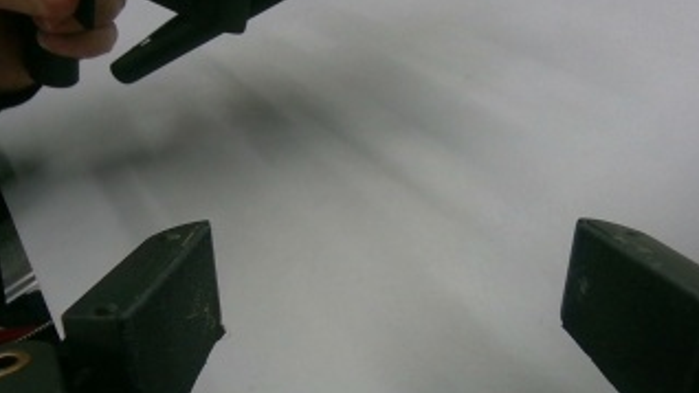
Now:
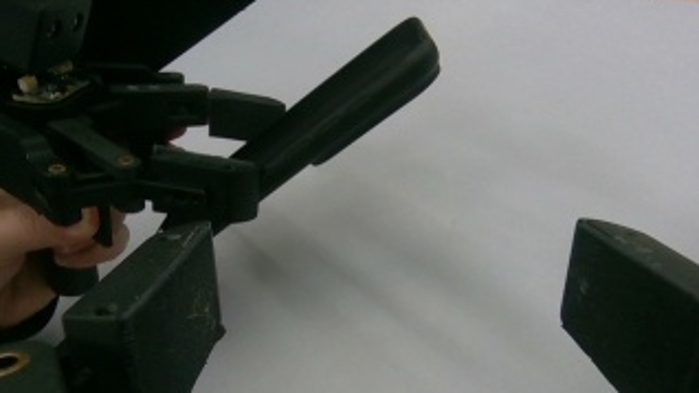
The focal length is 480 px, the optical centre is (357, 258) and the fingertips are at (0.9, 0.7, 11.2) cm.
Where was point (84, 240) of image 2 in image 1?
[66, 16]
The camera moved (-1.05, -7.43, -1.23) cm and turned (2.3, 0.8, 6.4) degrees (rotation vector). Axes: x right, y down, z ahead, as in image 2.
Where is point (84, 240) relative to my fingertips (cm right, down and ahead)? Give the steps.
Same point in image 1: (66, 16)
Lens distortion: small
With the camera's turn undone = (66, 16) rotated by (-2.3, -0.8, -6.4) degrees = (38, 71)
Disparity in y = 71 - 240 = -169 px
Pixels from centre = 71 - 258 = -187 px
Depth = (focal length * move down - pixels from centre * move ahead) / disparity = (480 * (-7.43) - (-187) * (-1.23)) / (-169) = (-3566.4 - 230.01) / (-169) = -3796.41 / (-169) = 22.5 cm
Right of the camera = (x - centre x) * depth / focal length = (84 - 357) * 22.5 / 480 = -12.8 cm
Down from the camera = (y - centre y) * depth / focal length = (240 - 258) * 22.5 / 480 = -0.8 cm
Offset = (right, down, depth) - fingertips = (-12.8, -0.8, 22.5) - (0.9, 0.7, 11.2) = (-13.7, -1.5, 11.3) cm
Between the fingers? no
